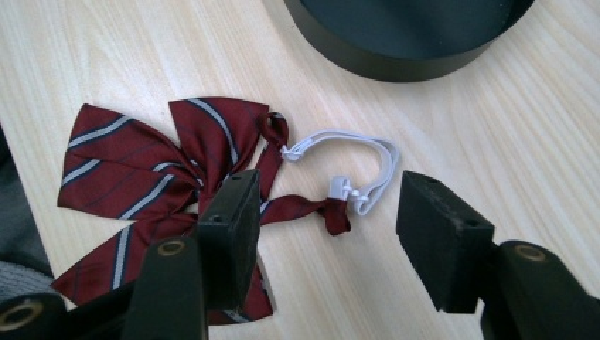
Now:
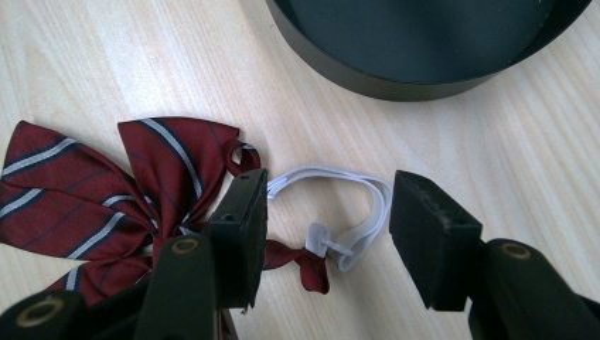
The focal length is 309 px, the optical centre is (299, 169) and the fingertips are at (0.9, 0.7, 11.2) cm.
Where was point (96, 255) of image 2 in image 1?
[147, 214]
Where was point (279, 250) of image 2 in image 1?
[303, 202]
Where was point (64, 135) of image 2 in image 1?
[121, 114]
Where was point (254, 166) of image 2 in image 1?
[282, 133]
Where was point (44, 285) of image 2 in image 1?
[97, 243]
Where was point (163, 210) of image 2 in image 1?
[208, 169]
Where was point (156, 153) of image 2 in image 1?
[201, 125]
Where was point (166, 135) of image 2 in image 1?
[209, 110]
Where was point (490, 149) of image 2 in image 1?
[473, 118]
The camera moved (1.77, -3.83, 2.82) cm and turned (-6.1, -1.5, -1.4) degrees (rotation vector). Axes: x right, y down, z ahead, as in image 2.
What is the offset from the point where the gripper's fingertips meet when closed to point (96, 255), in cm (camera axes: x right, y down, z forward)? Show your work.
Match in image 1: (147, 214)
Lens distortion: small
Without the rotation = (147, 214) rotated by (6.1, 1.5, 1.4) degrees = (158, 177)
Shift in y = 177 - 255 = -78 px
Pixels from centre = 177 - 169 = 8 px
Depth = (focal length · move down - pixels from centre · move ahead) / shift = (309 · (-3.83) - 8 · 2.82) / (-78) = (-1183.47 - 22.56) / (-78) = -1206.03 / (-78) = 15.5 cm
Right of the camera = (x - centre x) · depth / focal length = (96 - 299) · 15.5 / 309 = -10.2 cm
Down from the camera = (y - centre y) · depth / focal length = (255 - 169) · 15.5 / 309 = 4.3 cm
From the fingertips = (right, down, depth) - fingertips = (-10.2, 4.3, 15.5) - (0.9, 0.7, 11.2) = (-11.1, 3.6, 4.3) cm
Would the fingertips close on that exact spot? no
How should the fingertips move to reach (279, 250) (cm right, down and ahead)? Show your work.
Match in image 1: (303, 202)
Lens distortion: small
Without the rotation = (303, 202) rotated by (6.1, 1.5, 1.4) degrees = (311, 169)
Shift in y = 169 - 250 = -81 px
Pixels from centre = 169 - 169 = 0 px
Depth = (focal length · move down - pixels from centre · move ahead) / shift = (309 · (-3.83) - 0 · 2.82) / (-81) = (-1183.47 - 0) / (-81) = -1183.47 / (-81) = 14.6 cm
Right of the camera = (x - centre x) · depth / focal length = (279 - 299) · 14.6 / 309 = -0.9 cm
Down from the camera = (y - centre y) · depth / focal length = (250 - 169) · 14.6 / 309 = 3.8 cm
From the fingertips = (right, down, depth) - fingertips = (-0.9, 3.8, 14.6) - (0.9, 0.7, 11.2) = (-1.8, 3.1, 3.4) cm
Would the fingertips close on that exact spot? no
